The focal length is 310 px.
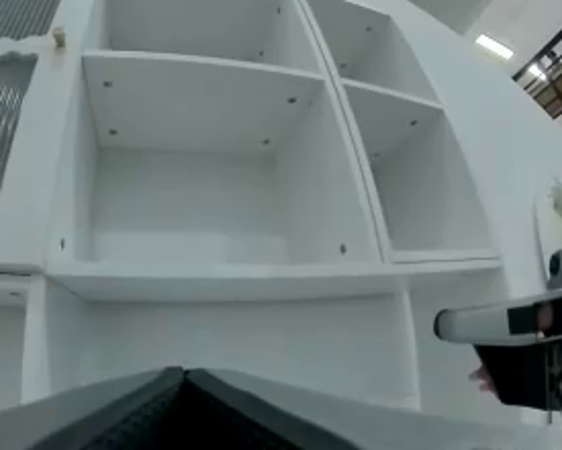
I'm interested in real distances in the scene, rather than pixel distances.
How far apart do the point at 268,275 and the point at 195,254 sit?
258mm

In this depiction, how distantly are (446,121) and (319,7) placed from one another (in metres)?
0.39

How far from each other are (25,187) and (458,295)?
74.6 centimetres

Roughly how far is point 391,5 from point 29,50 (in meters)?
1.70

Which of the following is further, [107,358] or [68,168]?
[107,358]

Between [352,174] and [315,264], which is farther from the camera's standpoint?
[352,174]

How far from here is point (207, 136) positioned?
594mm

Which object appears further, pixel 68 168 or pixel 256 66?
pixel 256 66

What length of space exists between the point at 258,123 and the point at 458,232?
1.459ft

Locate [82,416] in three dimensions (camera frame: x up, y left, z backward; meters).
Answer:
(-0.050, 0.047, -0.060)

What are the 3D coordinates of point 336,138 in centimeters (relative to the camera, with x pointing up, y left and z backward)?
(13.3, -8.8, -48.5)

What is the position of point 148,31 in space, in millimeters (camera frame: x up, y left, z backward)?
(479, 296, -627)

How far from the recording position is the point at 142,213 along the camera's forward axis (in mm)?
540

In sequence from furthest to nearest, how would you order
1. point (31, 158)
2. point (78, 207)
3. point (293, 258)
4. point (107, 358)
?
point (293, 258) > point (107, 358) > point (78, 207) > point (31, 158)

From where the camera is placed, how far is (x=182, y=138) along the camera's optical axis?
584 mm

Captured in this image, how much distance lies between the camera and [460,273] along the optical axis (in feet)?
1.69

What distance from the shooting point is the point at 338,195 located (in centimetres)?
48.5

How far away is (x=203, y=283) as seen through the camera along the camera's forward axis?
34.9cm

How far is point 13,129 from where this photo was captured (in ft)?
0.86

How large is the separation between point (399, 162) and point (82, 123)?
2.245 feet

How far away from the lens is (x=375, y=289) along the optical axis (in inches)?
22.27

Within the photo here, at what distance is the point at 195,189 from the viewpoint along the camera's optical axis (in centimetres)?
60.4

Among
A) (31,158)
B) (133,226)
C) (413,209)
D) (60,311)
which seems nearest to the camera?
(31,158)
